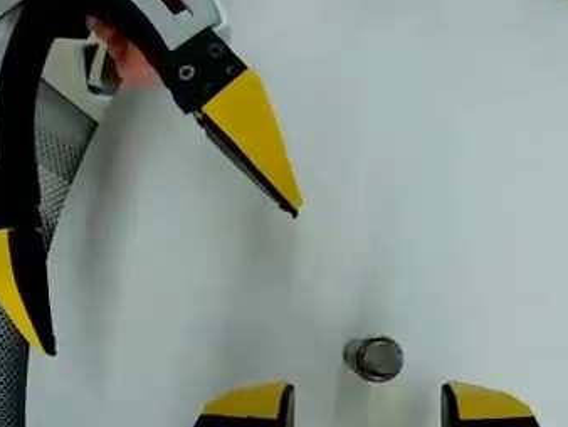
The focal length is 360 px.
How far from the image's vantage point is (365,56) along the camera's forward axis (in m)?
0.210

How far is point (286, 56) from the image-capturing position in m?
0.216

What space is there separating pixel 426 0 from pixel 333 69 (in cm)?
11.6

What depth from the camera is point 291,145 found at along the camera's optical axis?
189 mm

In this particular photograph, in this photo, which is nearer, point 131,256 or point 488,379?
point 488,379

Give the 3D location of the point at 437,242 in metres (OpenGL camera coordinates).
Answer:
(0.074, -0.014, -0.161)

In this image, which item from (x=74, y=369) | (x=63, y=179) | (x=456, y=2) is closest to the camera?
(x=74, y=369)

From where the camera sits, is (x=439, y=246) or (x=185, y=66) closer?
(x=185, y=66)

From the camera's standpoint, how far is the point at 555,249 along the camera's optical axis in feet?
0.497

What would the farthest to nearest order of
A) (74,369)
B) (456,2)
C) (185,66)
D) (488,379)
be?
1. (456,2)
2. (74,369)
3. (488,379)
4. (185,66)

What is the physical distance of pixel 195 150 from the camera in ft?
0.639

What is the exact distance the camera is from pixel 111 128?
0.691 feet

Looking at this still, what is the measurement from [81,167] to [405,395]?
0.225m

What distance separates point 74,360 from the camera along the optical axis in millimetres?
158

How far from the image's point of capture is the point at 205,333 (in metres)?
0.157

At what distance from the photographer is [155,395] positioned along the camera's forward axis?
0.483ft

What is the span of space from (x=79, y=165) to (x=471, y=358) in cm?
25.0

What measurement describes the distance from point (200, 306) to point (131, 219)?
0.209 feet

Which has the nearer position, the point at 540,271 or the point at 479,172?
the point at 540,271

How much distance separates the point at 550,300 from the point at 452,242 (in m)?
0.064

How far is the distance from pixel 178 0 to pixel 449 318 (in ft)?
0.577

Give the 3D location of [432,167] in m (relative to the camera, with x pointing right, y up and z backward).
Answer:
(0.078, 0.026, -0.176)

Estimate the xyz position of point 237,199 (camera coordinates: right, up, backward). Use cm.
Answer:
(-2.4, 0.7, -18.0)
